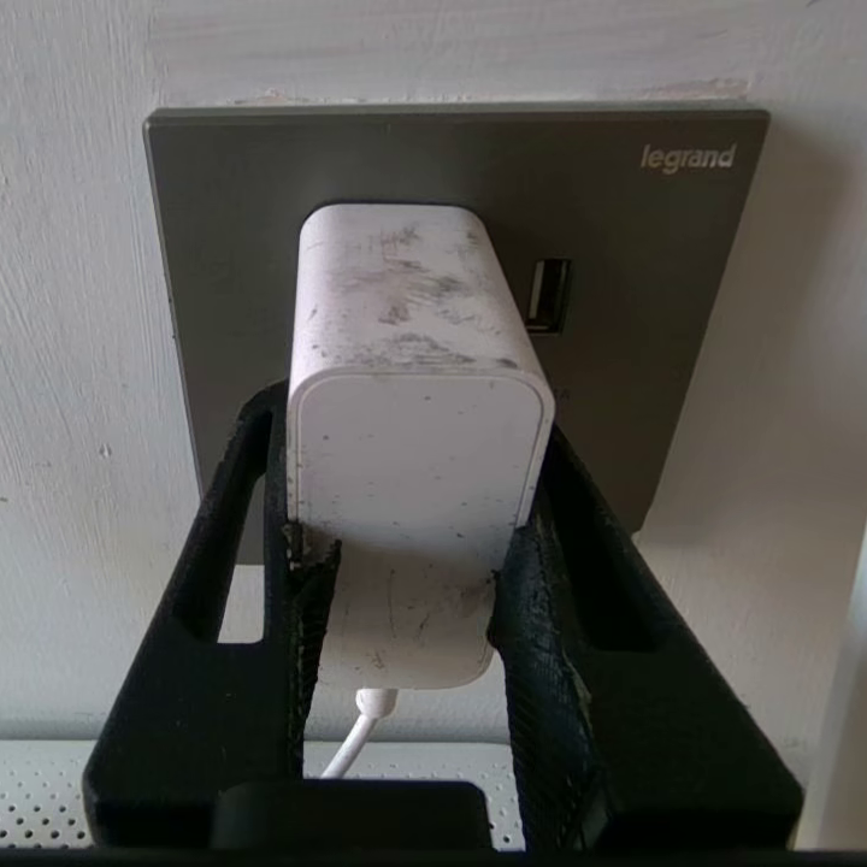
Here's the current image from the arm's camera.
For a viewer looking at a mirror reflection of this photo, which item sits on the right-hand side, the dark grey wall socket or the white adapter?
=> The white adapter
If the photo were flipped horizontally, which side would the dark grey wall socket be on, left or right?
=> Left
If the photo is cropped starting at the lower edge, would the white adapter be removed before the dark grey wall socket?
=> Yes
